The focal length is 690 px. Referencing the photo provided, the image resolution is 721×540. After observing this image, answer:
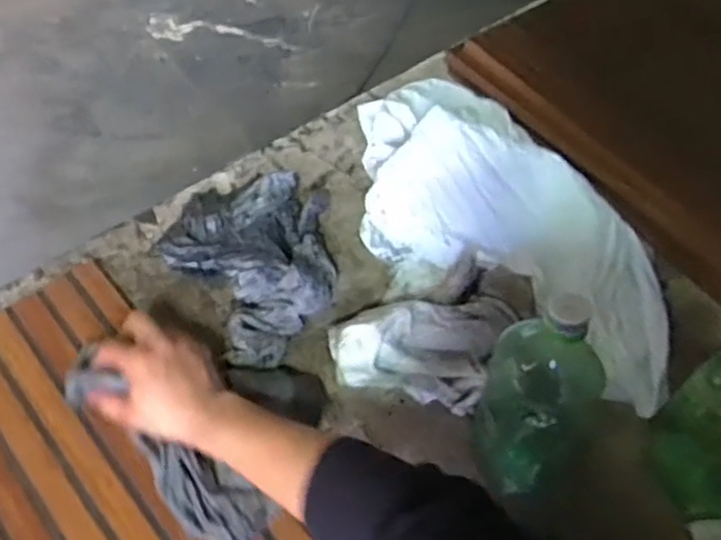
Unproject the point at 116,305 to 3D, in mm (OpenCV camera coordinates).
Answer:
(-235, 35, 656)

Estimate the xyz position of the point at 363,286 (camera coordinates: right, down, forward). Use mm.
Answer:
(3, 17, 710)

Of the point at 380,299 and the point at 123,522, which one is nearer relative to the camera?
the point at 123,522

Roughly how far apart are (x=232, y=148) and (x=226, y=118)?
0.091 m

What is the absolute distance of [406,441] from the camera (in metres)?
0.619

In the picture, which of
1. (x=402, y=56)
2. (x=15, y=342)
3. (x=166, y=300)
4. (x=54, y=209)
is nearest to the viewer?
(x=15, y=342)

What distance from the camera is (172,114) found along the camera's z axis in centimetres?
199.7

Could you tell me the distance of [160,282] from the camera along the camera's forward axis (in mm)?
690

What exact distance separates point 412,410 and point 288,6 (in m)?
1.933

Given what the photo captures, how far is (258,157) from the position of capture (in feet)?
2.618

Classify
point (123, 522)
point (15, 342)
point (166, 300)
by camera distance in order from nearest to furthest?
point (123, 522) < point (15, 342) < point (166, 300)

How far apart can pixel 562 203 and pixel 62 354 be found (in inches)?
19.62

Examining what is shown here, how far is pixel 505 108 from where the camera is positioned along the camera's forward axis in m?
0.833

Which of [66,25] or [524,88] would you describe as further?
[66,25]

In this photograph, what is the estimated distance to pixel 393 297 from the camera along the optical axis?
2.318 feet

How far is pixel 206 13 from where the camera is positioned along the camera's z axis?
7.202 ft

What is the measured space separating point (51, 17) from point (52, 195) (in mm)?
745

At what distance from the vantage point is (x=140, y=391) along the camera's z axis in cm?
54.7

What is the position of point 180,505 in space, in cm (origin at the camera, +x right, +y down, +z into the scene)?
(-14.2, 18.6, 54.1)

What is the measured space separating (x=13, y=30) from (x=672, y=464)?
7.377 feet

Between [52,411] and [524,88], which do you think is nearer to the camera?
[52,411]

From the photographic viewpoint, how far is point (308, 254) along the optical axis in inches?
25.66

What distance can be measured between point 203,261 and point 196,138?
1.411 m
